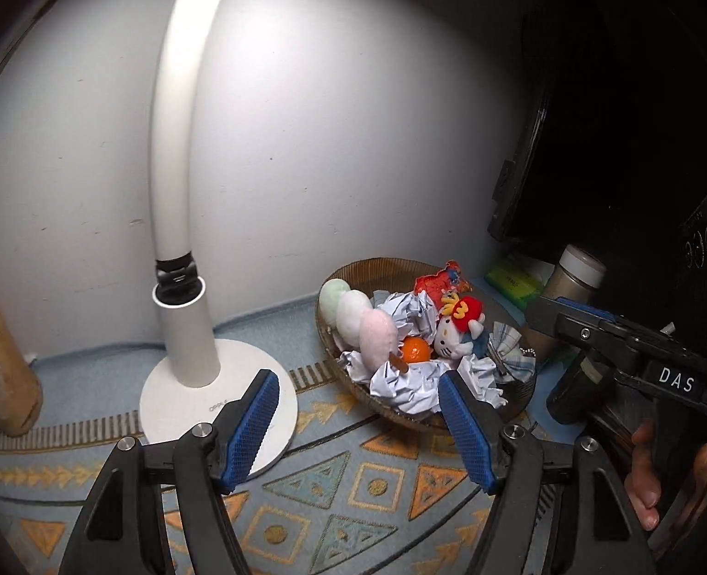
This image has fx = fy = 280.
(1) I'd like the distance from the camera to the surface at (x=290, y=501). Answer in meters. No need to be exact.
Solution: ~0.18 m
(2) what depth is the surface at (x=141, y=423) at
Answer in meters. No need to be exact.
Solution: ~0.18 m
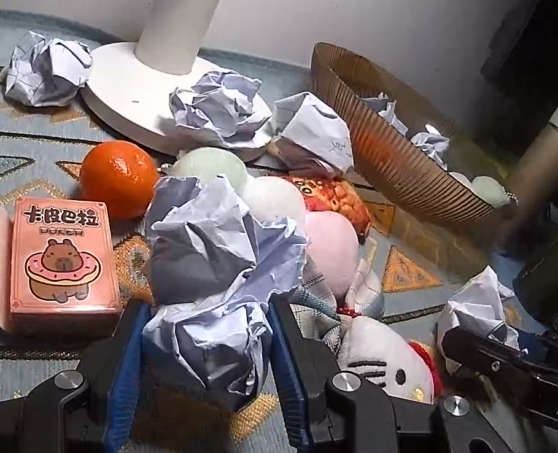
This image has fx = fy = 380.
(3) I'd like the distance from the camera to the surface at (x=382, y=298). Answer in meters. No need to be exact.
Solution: ~0.21 m
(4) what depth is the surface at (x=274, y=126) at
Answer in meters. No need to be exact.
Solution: ~0.29 m
